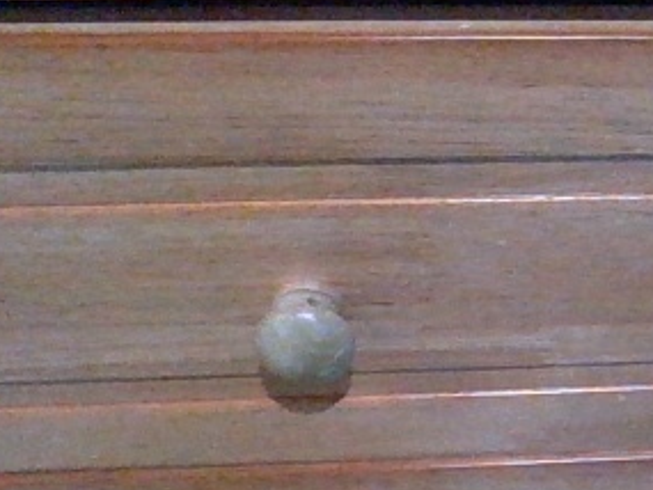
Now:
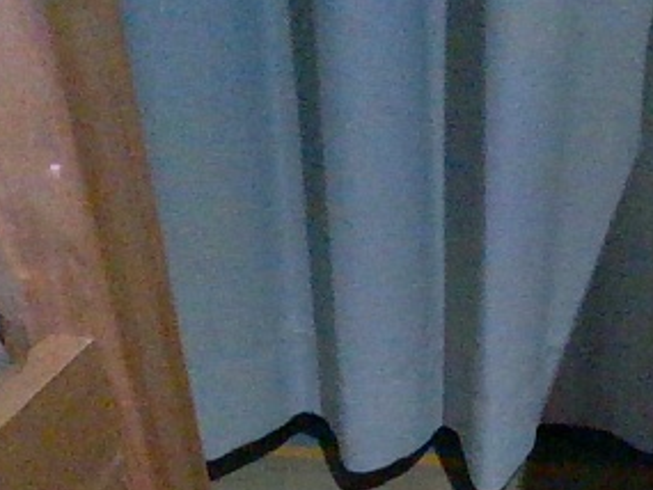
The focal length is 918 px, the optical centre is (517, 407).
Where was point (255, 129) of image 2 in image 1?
out of view
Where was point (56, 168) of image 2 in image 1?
out of view
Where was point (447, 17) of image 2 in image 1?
out of view
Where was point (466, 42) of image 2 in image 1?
out of view
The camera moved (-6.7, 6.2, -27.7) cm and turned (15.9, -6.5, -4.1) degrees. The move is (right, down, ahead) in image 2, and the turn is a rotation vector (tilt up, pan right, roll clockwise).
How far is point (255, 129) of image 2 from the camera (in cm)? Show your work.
Same point in image 1: out of view, so can't triangulate
Depth by eye ≈ 74.7 cm
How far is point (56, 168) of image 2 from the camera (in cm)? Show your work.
Same point in image 1: out of view, so can't triangulate
Depth by eye ≈ 35.3 cm
